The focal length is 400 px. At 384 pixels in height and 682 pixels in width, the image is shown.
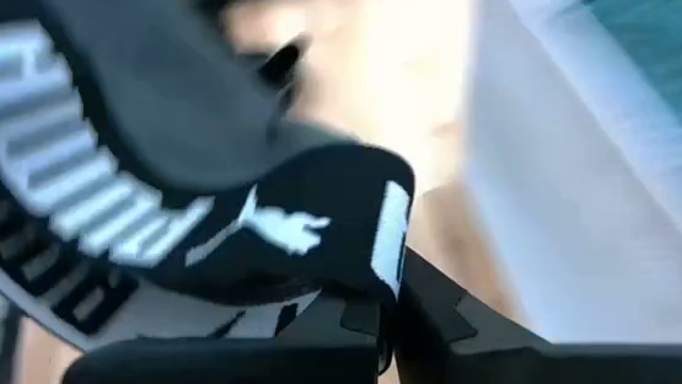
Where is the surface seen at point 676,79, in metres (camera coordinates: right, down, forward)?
(0.141, -0.047, 0.163)

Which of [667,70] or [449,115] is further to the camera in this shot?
[449,115]

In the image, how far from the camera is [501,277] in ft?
0.995

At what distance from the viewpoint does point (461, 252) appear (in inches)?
12.47

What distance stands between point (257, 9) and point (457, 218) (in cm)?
35.9

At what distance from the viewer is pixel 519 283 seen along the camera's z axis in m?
0.282

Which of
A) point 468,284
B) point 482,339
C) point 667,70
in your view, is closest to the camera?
point 482,339

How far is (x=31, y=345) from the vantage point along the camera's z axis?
331 millimetres

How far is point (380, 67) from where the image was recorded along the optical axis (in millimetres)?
421

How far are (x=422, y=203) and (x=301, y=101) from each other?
0.551ft

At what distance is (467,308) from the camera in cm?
6.8

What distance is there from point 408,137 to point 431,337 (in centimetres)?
32.2

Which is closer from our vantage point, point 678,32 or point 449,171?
point 678,32

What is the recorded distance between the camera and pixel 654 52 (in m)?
0.169

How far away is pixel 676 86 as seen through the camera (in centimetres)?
16.3

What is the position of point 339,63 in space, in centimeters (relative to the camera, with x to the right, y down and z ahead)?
(-0.1, -13.9, 43.2)

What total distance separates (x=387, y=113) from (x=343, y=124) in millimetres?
45

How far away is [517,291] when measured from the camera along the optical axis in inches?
11.39

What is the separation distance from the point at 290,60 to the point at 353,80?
68mm

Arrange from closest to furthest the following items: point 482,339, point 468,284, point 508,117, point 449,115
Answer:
point 482,339
point 508,117
point 468,284
point 449,115

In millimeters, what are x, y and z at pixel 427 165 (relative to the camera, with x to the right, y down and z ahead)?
(77, -24, 358)

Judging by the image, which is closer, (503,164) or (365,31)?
(503,164)
